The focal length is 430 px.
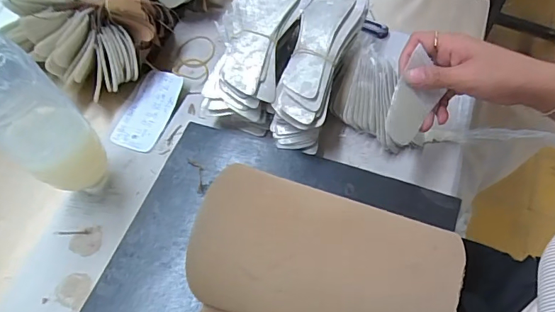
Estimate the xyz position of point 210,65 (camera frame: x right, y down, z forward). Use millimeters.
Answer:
(-79, -111, 556)

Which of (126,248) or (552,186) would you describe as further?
(552,186)

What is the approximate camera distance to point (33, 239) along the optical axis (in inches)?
18.33

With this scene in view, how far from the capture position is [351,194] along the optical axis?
1.442ft

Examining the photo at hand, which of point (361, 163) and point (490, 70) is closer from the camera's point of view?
point (490, 70)

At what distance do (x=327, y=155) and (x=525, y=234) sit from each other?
1002 millimetres

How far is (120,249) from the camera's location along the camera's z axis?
1.401 feet

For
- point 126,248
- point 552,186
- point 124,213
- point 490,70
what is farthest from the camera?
point 552,186

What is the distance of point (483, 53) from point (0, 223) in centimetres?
50.5

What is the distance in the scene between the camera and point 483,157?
531mm

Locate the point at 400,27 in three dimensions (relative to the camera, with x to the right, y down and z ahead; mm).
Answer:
(166, -171, 567)

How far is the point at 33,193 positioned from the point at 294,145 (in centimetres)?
27.7

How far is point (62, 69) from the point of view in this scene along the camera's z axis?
0.522 m

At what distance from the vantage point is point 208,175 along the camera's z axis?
0.461 metres

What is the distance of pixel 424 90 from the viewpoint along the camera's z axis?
41.0 centimetres

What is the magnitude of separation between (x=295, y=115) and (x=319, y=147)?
0.204 ft

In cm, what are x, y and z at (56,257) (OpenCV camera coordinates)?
(-21.4, 10.1, 45.2)

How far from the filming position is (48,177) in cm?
41.1

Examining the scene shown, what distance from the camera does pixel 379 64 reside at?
1.596ft

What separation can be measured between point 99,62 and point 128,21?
0.058m

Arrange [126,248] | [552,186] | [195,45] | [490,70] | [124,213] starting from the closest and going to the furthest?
[490,70]
[126,248]
[124,213]
[195,45]
[552,186]

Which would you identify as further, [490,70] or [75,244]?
[75,244]

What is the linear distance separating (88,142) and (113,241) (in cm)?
10.6
